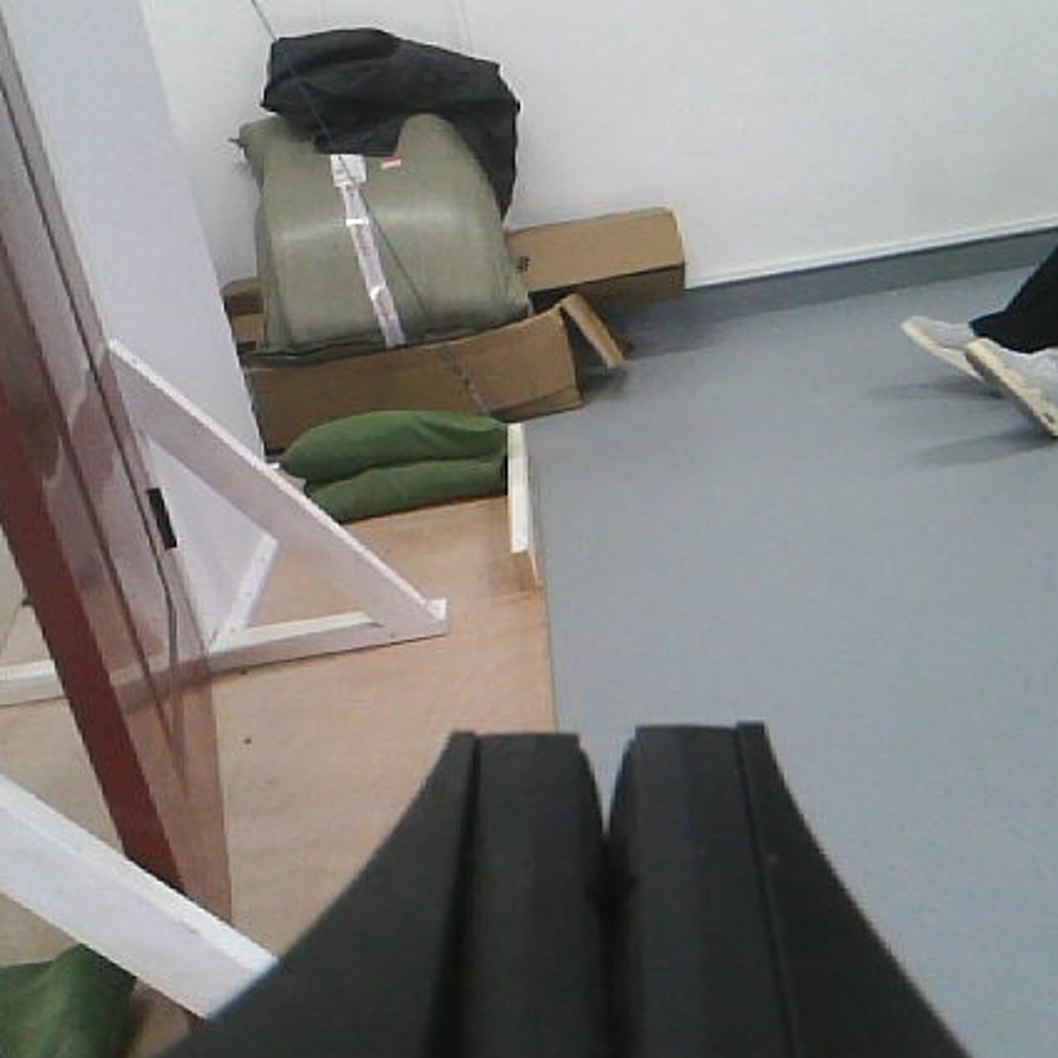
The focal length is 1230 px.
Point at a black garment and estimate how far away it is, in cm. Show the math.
Location: (384, 70)
Edges: (269, 60), (517, 144)
Apparent size = √((517 − 269)² + (144 − 60)²) = 262 px
True size ≈ 61.6 cm
Depth = focal length × true size / apparent size = 1230 × 61.6 / 262 = 289.2 cm
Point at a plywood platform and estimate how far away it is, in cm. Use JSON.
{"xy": [394, 708], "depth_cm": 186.9}
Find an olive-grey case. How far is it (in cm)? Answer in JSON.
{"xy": [377, 235], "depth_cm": 282.2}
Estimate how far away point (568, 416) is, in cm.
296.4
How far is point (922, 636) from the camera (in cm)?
185.5
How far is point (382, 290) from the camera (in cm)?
281.5
